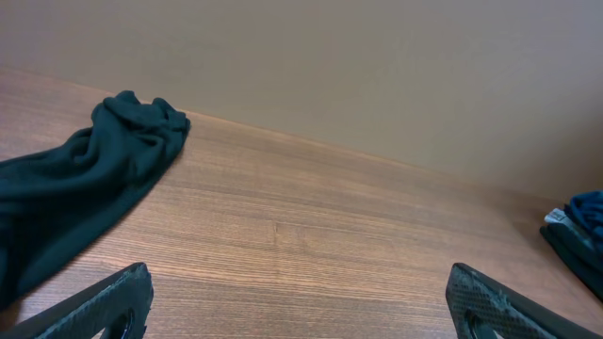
Input: Of point (164, 318) and point (425, 143), which lies nearer to the camera? Format: JSON
Output: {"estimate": "point (164, 318)"}
Input: what depth is point (563, 162) at
(Unit: centimeters) Format: JSON
Output: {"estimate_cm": 76.4}
Input: Which of point (72, 208) and point (37, 264) is at the greater distance from the camera? Format: JSON
Output: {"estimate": "point (72, 208)"}
